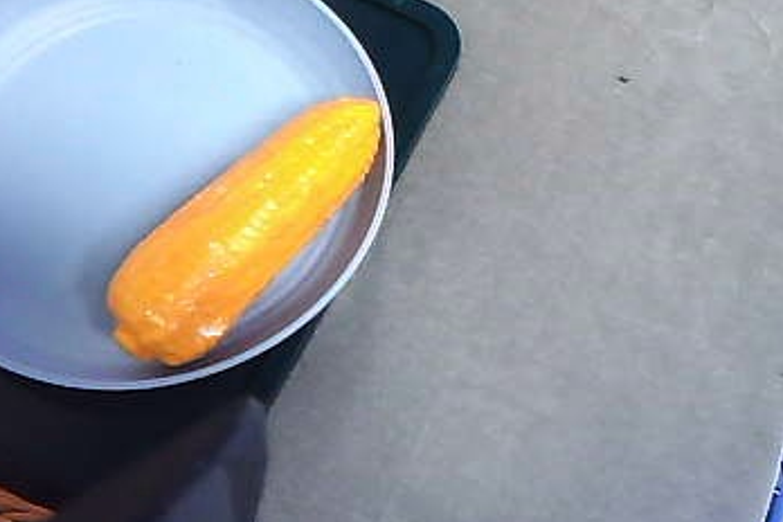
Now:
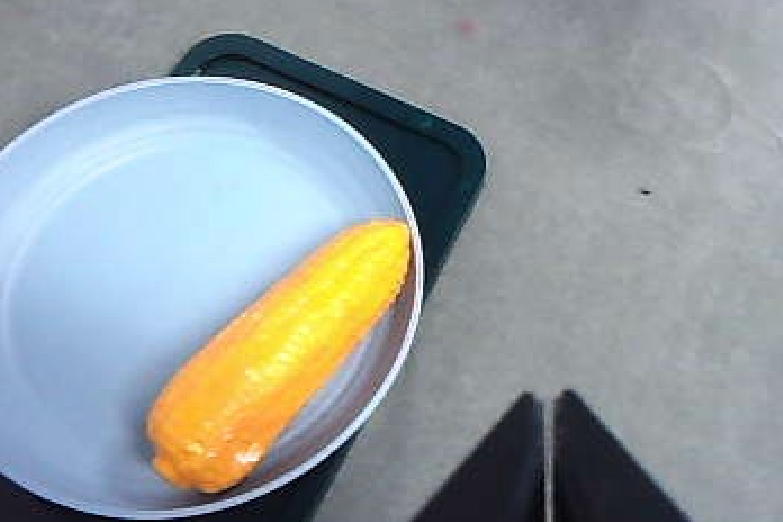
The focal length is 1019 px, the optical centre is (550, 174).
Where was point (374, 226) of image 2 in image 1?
[343, 103]
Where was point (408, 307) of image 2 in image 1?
[377, 187]
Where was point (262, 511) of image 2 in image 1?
[226, 384]
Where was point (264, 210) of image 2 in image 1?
[229, 84]
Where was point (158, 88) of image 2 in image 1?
out of view
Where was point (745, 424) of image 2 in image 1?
[715, 312]
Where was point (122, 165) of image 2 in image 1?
[79, 32]
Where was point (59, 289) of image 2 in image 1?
[15, 158]
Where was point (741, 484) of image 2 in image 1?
[708, 371]
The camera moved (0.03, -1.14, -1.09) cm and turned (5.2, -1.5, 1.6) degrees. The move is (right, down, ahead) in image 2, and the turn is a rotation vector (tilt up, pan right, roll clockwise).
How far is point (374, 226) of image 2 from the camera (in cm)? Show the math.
Match in image 1: (343, 103)
Lens distortion: small
Corrected for the turn = (343, 103) rotated by (-5.2, 1.5, -1.6) degrees = (370, 201)
Disparity in y = 201 − 226 = -25 px
Pixels from centre = 201 − 174 = 27 px
Depth = (focal length × move down − pixels from centre × move ahead) ÷ disparity = (1019 × (-1.14) − 27 × (-1.09)) ÷ (-25) = (-1161.66 − (-29.43)) ÷ (-25) = -1132.23 ÷ (-25) = 45.3 cm
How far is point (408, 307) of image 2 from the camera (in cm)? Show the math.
Match in image 1: (377, 187)
Lens distortion: small
Corrected for the turn = (377, 187) rotated by (-5.2, 1.5, -1.6) degrees = (405, 284)
Disparity in y = 284 − 307 = -23 px
Pixels from centre = 284 − 174 = 110 px
Depth = (focal length × move down − pixels from centre × move ahead) ÷ disparity = (1019 × (-1.14) − 110 × (-1.09)) ÷ (-23) = (-1161.66 − (-119.9)) ÷ (-23) = -1041.76 ÷ (-23) = 45.3 cm
